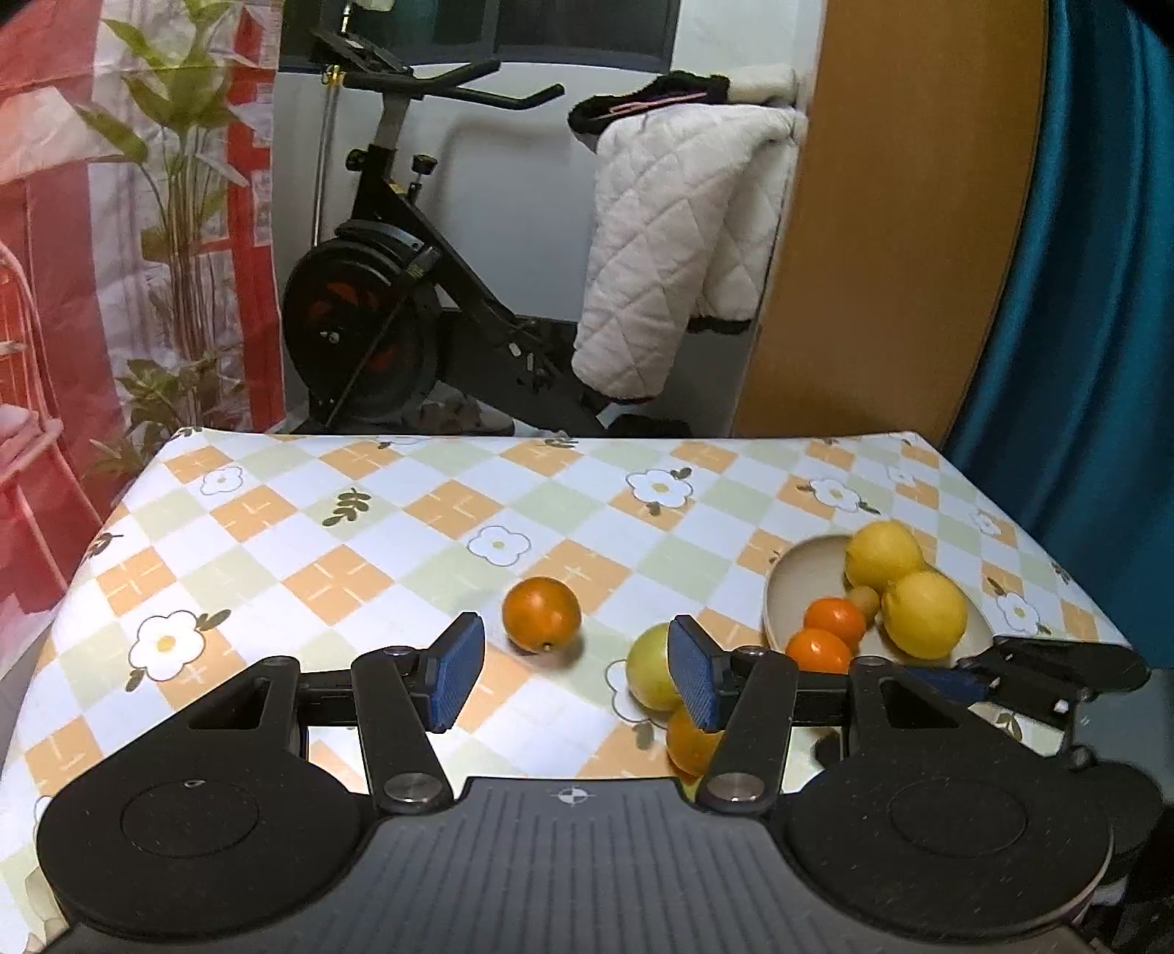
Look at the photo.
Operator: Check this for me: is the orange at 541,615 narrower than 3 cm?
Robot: No.
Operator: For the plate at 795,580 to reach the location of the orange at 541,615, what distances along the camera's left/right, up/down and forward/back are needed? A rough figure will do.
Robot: 17 cm left / 0 cm down / 8 cm back.
